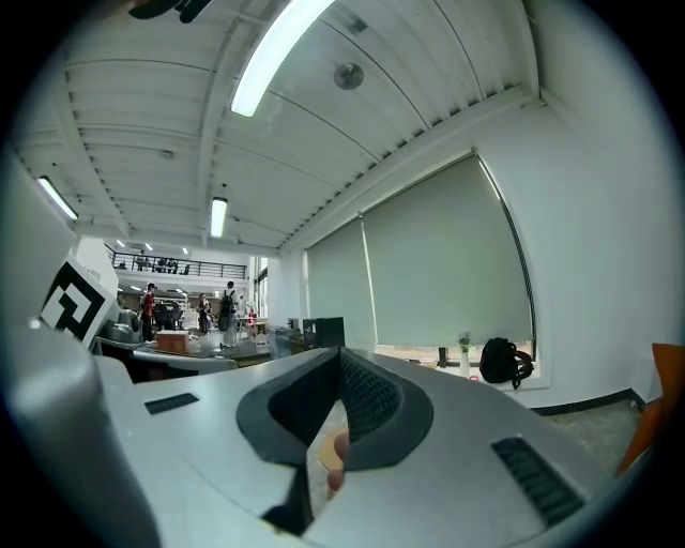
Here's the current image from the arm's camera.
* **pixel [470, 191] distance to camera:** 1289 mm.
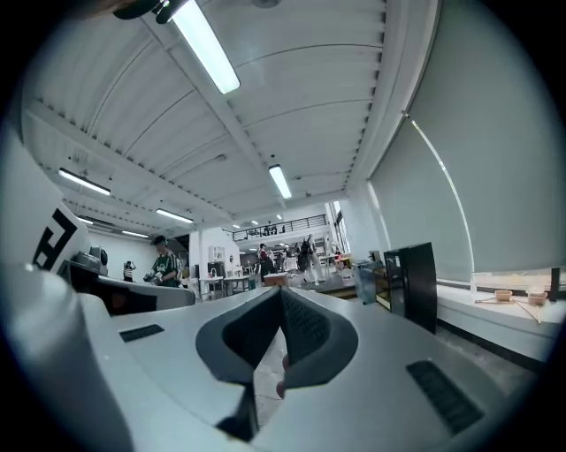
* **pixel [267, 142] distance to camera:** 1848 mm.
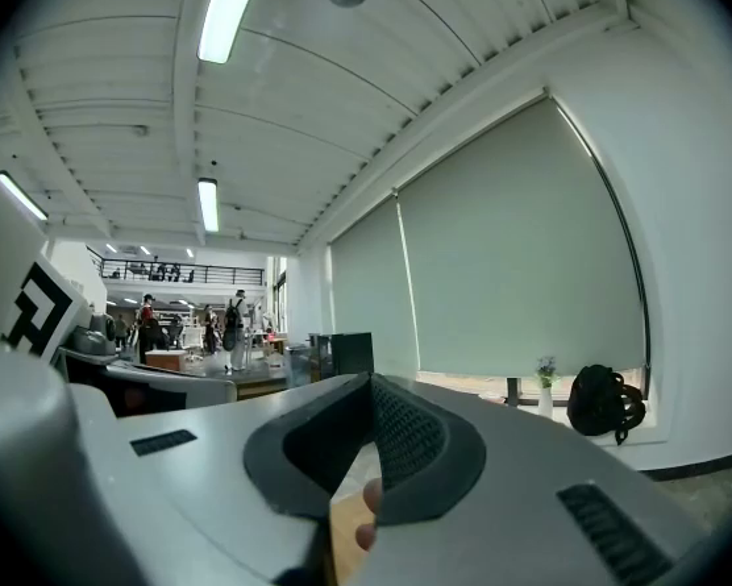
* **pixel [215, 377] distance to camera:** 3053 mm.
